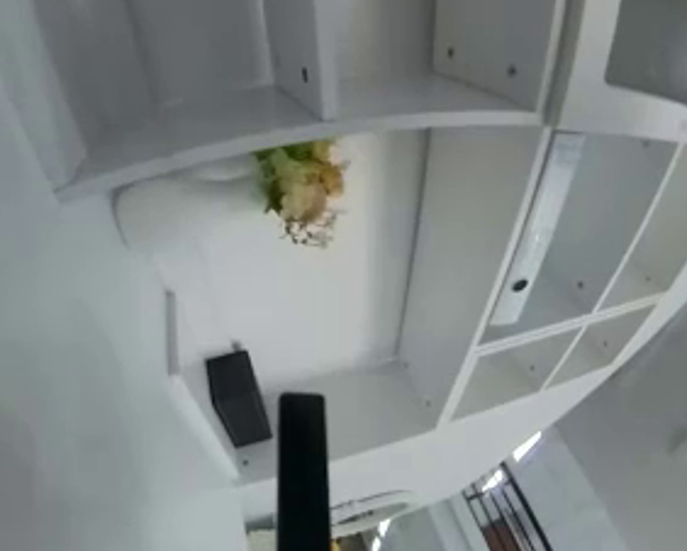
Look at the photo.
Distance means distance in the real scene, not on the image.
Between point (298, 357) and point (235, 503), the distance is 380 mm.
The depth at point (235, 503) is 683 mm.
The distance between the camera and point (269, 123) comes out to 344 mm.
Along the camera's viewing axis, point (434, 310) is 750 mm out.
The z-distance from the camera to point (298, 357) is 874 mm.
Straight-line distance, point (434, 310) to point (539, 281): 262 mm.
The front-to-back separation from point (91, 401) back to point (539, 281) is 547 mm.
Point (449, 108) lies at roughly 378 mm from the camera.
